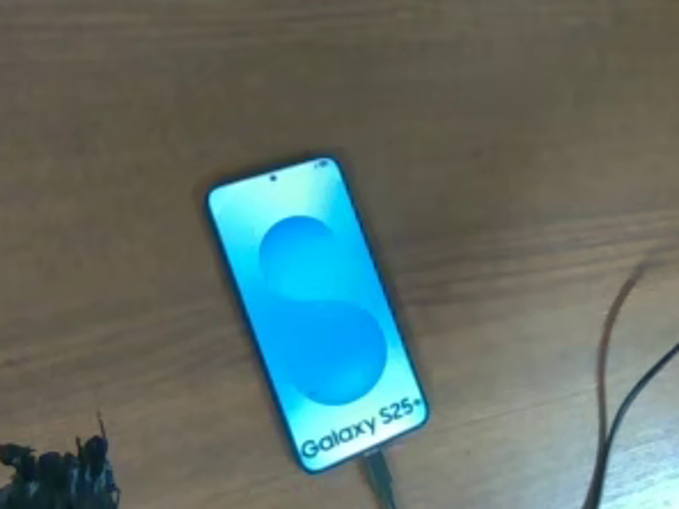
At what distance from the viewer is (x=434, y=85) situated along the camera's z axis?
17.81 inches

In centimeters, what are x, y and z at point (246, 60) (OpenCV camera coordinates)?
(-5.0, -10.8, 42.8)

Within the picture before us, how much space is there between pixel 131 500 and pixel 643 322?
31.4 centimetres

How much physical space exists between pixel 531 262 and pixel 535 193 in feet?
0.146

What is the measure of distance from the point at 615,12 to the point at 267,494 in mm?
385

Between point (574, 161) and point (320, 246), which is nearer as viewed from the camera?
point (320, 246)

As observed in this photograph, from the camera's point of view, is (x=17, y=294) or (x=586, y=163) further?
(x=586, y=163)

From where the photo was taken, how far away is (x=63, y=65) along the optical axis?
405mm

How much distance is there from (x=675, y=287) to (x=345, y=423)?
241 mm

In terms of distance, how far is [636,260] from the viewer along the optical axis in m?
0.467

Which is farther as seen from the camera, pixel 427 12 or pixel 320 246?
pixel 427 12

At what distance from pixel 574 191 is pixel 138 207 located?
0.849 feet

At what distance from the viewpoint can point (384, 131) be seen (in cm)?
44.0

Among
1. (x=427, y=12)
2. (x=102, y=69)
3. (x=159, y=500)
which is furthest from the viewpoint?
(x=427, y=12)

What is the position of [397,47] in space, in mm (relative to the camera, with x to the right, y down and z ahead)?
(36, -126, 451)

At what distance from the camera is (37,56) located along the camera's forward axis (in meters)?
0.403

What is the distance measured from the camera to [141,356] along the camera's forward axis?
0.390 metres

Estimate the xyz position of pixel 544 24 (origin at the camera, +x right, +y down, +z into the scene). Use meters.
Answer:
(0.136, -0.154, 0.479)

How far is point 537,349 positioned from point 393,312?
0.309ft

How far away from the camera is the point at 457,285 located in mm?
434

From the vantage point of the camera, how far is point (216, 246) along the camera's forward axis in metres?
0.407

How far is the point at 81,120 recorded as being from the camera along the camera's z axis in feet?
1.320

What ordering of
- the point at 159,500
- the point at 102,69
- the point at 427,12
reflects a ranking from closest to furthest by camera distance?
1. the point at 159,500
2. the point at 102,69
3. the point at 427,12
